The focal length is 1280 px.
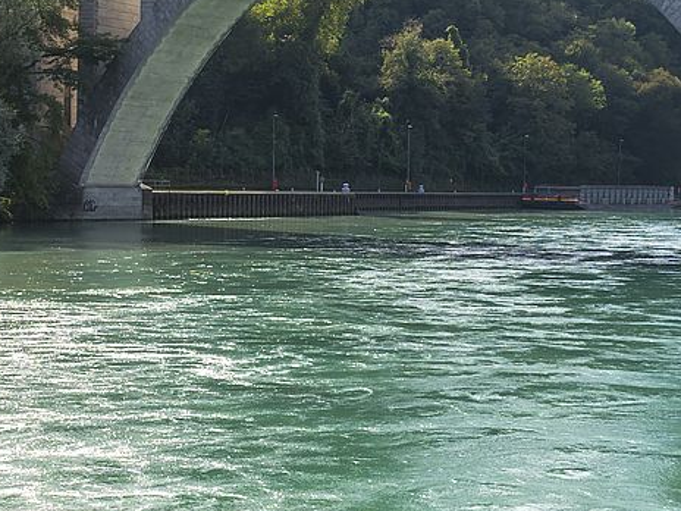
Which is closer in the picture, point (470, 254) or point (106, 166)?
point (470, 254)

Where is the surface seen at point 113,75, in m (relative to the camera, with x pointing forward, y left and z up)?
(48.88, 8.78, 6.95)

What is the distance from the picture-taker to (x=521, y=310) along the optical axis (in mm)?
19089

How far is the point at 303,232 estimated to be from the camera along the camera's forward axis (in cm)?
4309

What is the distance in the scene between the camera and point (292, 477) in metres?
8.29

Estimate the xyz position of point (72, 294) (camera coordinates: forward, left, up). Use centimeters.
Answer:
(1997, 421, -61)

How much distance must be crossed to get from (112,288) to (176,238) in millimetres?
16006

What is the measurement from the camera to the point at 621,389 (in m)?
11.9

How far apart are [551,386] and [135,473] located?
4933mm

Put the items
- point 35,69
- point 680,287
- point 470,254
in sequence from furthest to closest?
point 35,69 > point 470,254 > point 680,287

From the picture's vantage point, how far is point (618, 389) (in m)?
11.9

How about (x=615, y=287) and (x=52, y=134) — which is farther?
(x=52, y=134)

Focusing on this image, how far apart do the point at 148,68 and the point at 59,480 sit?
41854 millimetres

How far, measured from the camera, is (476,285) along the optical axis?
23.4 m

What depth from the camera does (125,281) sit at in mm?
22467

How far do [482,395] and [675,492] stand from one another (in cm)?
350

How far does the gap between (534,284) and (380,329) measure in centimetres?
834

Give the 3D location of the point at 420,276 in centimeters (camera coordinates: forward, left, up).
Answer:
(2497, -155, -41)

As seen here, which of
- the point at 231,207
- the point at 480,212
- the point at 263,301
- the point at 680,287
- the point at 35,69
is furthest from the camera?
the point at 480,212

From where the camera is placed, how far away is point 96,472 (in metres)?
8.33

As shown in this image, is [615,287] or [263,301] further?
[615,287]

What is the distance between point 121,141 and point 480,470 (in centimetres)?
4308

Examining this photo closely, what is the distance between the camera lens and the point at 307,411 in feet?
34.7
